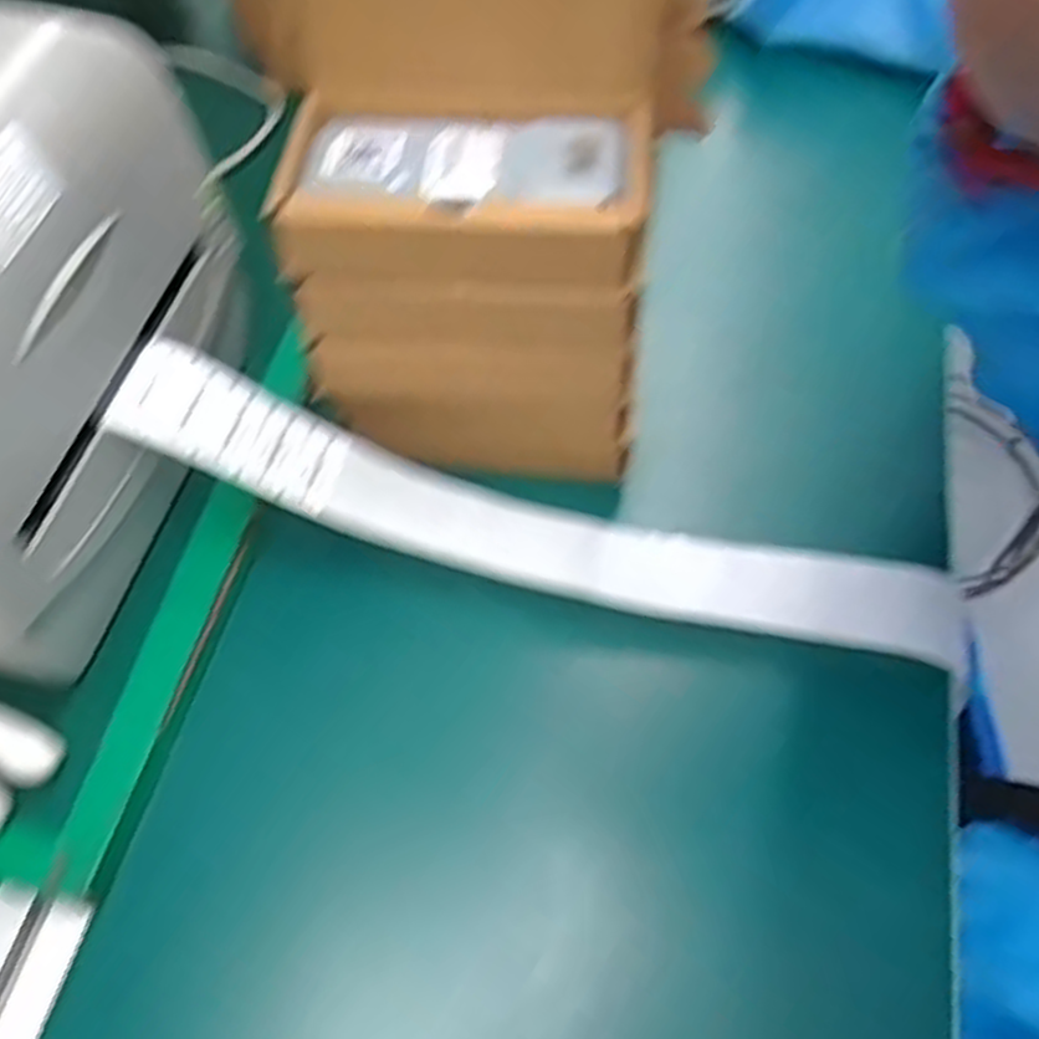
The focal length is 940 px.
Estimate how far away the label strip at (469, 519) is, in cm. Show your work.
Opposite edges: (114, 395), (964, 654)
True size ≈ 35.3 cm
Size in the image = √((964 − 114)² + (654 − 395)²) = 889 px
Distance = focal length × true size / size in the image = 940 × 35.3 / 889 = 37.3 cm
